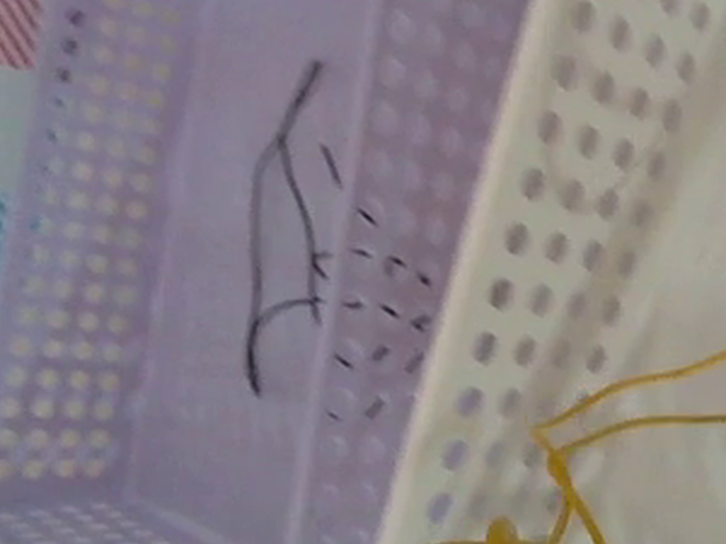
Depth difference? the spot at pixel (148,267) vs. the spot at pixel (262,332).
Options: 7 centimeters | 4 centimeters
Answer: 7 centimeters
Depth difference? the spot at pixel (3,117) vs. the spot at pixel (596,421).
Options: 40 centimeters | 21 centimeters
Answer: 40 centimeters
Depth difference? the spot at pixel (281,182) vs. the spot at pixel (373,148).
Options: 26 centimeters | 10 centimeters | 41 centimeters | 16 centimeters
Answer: 16 centimeters
